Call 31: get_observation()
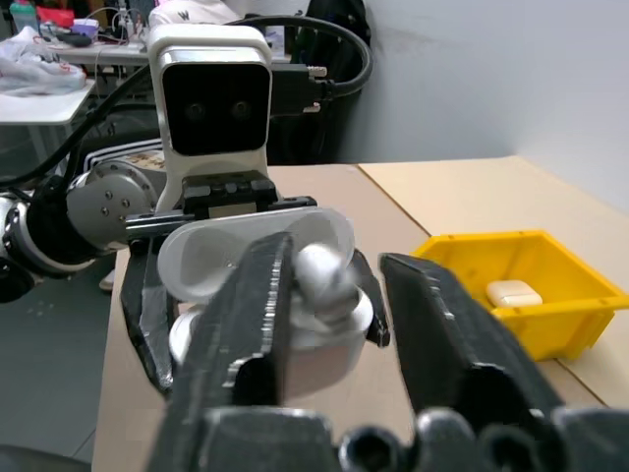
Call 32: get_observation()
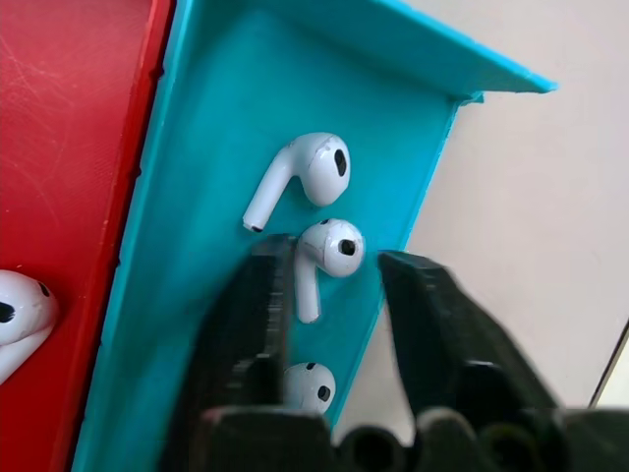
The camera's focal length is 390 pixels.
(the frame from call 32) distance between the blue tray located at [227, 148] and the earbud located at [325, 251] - 0.034 m
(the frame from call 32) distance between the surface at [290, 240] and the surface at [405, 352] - 0.037 m
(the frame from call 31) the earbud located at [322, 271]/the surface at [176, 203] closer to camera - The earbud located at [322, 271]
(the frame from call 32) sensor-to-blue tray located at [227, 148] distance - 0.092 m
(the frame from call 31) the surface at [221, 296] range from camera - 0.069 m
